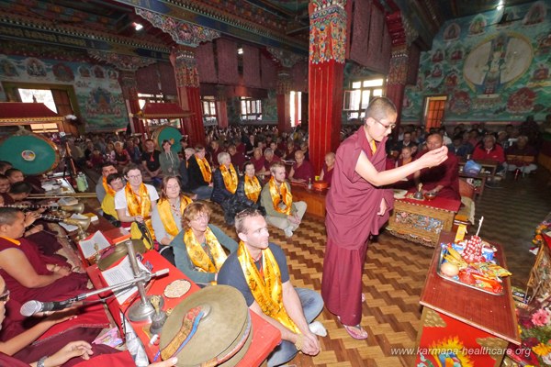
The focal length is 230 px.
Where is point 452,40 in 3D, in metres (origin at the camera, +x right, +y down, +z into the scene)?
(8.81, -7.11, 11.45)

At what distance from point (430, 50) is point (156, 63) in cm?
1413

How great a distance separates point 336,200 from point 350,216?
0.20 metres

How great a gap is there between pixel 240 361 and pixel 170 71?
13014mm

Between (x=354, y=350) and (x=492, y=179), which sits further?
(x=492, y=179)

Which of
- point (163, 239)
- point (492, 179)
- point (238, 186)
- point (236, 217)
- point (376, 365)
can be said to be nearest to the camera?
point (236, 217)

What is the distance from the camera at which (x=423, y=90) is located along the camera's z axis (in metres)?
12.6

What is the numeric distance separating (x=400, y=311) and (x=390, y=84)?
9.18m

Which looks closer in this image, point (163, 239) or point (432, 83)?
point (163, 239)

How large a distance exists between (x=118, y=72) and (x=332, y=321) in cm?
1575

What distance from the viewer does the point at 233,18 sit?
7.56 m

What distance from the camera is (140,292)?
146cm

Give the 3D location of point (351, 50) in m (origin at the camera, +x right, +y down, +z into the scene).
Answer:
(1.84, -3.24, 5.58)

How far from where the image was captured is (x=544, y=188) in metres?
6.61

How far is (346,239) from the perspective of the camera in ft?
7.32

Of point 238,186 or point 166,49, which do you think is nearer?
point 238,186

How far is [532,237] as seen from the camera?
4137mm

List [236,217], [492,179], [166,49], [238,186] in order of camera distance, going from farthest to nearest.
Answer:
[166,49] > [492,179] > [238,186] > [236,217]

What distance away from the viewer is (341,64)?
5320mm

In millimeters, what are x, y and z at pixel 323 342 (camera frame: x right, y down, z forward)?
(498, 1647, 2377)

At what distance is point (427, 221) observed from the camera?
383cm

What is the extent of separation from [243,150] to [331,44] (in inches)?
185

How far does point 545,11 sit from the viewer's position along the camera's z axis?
956 centimetres
